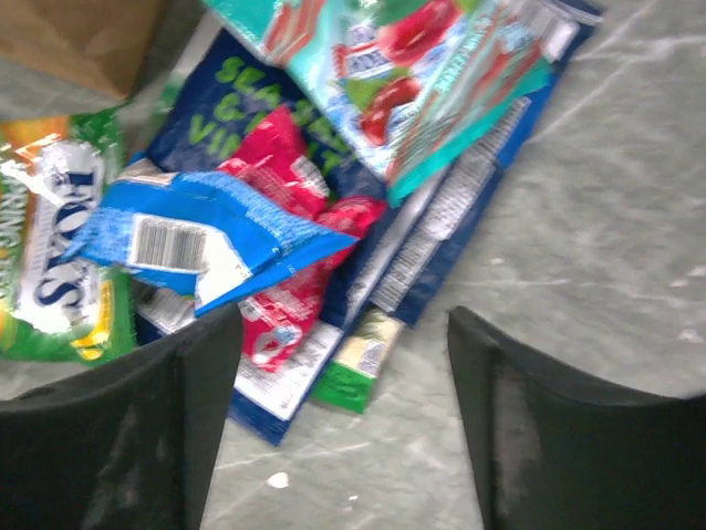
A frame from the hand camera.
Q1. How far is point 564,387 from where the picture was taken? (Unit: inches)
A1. 3.0 in

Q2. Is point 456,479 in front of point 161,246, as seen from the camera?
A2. no

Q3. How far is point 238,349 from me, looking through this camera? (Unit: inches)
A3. 5.7 in

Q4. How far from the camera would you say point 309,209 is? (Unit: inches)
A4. 7.8 in

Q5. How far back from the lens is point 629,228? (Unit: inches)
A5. 10.6 in

